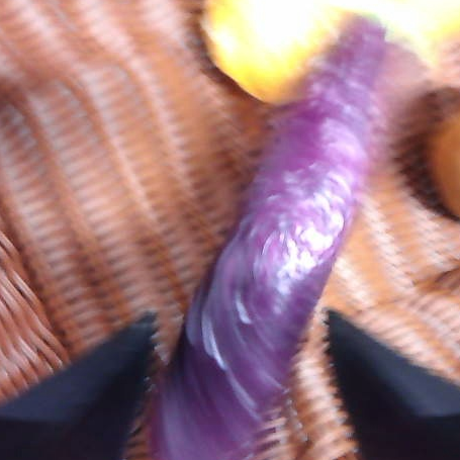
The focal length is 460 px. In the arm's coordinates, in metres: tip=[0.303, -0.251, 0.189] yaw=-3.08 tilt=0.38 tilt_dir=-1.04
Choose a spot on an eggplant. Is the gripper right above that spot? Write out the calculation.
Eggplant: pixel (278, 262)
Where the gripper would land: (240, 324)
Offset right in the picture ≈ 0.013 m
Offset up in the picture ≈ 0.020 m
Picture right, in the arm's axes = (cos(yaw), sin(yaw)) = (cos(-3.08), sin(-3.08)) = (-0.998, -0.062)
Picture up, in the arm's axes = (-sin(yaw), cos(yaw)) = (0.062, -0.998)
Move = offset right · picture right + offset up · picture up = 0.013 · (-0.998, -0.062) + 0.020 · (0.062, -0.998) = (-0.012, -0.021) m
Target = tip + move = (0.303, -0.251) + (-0.012, -0.021) = (0.291, -0.272) m
Length of the move = √((-0.012)² + (-0.021)²) = 0.024 m
Lined up (within 0.02 m)? 0.024 ≥ 0.02, so no
